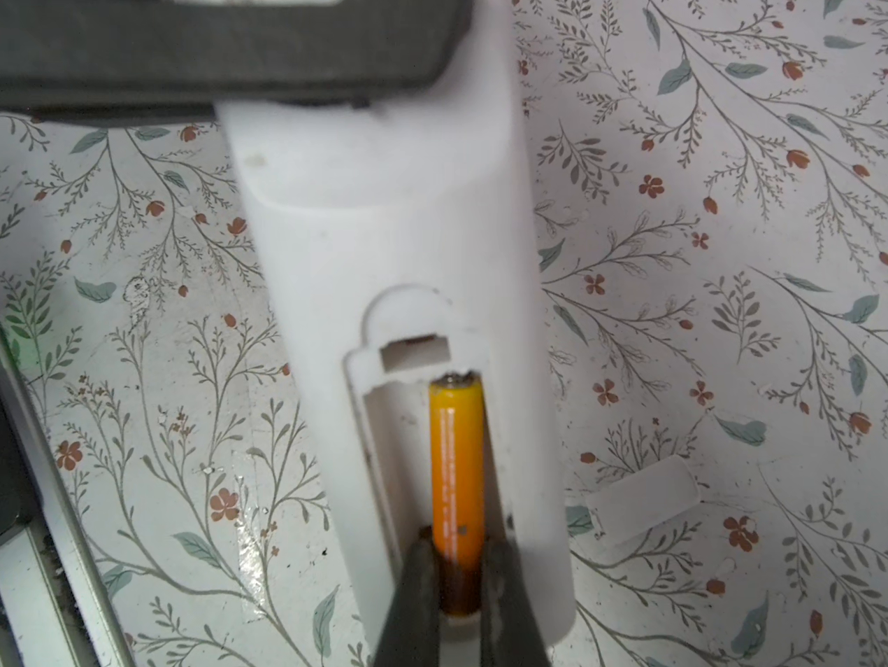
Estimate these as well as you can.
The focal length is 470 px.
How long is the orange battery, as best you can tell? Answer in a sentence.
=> From one end to the other, the orange battery is roughly 4.4 cm.
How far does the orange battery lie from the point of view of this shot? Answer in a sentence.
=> The estimated depth of the orange battery from the camera is 8.3 cm.
